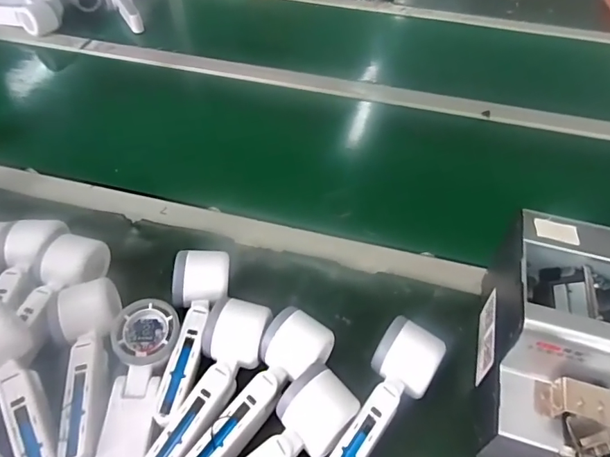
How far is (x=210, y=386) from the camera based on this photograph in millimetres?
433

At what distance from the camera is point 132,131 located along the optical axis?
1316 mm

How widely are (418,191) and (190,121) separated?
80.1cm

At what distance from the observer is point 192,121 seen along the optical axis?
1.407 meters

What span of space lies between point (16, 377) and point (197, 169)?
1105mm

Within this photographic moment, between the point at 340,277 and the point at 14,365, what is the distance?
31.2 centimetres

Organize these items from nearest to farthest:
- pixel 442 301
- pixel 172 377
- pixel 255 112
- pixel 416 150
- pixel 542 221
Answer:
1. pixel 542 221
2. pixel 172 377
3. pixel 442 301
4. pixel 416 150
5. pixel 255 112

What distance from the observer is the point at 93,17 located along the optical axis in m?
0.967

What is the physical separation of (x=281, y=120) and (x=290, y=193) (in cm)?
26.0

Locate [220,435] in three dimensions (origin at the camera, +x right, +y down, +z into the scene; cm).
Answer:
(-6.8, 16.7, 41.5)

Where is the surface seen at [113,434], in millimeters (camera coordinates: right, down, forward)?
(-160, 169, 429)

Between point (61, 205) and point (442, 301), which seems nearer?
point (442, 301)

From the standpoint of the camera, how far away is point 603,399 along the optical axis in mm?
351

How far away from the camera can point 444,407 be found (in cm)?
45.1

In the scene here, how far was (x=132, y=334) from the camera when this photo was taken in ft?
1.486

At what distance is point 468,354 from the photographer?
18.70 inches

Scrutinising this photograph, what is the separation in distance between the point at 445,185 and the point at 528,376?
1.804ft

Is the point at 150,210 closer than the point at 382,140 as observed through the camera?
Yes

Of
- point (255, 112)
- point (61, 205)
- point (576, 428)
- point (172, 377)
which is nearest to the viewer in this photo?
point (576, 428)

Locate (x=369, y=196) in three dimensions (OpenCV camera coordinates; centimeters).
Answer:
(15.1, -7.9, 103.2)

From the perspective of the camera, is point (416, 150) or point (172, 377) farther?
point (416, 150)

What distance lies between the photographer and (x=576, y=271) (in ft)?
1.323

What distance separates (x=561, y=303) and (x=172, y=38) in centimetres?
110.3
